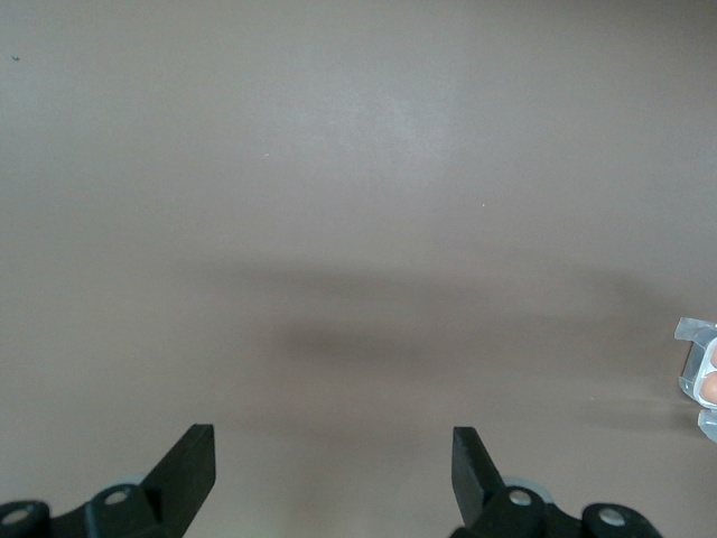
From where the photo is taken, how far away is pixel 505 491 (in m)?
0.107

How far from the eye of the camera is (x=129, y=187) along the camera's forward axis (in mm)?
525

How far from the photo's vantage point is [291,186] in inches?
20.63

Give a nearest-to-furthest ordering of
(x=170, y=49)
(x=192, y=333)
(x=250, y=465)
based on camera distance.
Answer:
(x=170, y=49)
(x=192, y=333)
(x=250, y=465)

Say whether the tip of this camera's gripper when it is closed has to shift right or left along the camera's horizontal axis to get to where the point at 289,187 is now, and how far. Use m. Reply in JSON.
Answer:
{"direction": "left", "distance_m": 0.077}

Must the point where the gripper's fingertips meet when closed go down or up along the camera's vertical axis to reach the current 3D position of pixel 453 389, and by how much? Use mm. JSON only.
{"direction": "down", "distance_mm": 93}

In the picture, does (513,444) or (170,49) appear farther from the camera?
(513,444)

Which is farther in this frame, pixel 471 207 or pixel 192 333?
pixel 192 333

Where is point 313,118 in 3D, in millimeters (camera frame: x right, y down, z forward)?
(-57, -182, 506)

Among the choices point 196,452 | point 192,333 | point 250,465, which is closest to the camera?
point 196,452

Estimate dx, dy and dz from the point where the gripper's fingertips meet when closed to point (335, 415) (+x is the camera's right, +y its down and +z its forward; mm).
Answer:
(-26, 131, 429)

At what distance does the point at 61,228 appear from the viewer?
538 millimetres

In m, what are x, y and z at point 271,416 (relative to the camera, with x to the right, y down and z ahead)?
(-0.124, 0.196, 0.595)

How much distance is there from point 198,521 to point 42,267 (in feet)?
1.378

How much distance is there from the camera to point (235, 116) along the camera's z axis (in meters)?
0.505

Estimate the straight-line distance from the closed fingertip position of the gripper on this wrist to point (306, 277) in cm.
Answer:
39.4

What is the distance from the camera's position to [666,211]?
0.526 m

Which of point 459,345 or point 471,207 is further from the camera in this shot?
point 459,345

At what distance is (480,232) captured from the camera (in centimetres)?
53.5

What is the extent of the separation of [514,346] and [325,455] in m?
0.301

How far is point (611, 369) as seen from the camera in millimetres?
574

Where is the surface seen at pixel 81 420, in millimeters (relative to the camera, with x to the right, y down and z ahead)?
(-392, 205, 600)

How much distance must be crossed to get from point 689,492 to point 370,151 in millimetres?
653

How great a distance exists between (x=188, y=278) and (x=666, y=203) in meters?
0.599

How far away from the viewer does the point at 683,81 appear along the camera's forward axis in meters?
0.493

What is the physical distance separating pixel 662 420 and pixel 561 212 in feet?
1.081

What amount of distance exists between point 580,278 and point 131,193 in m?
0.568
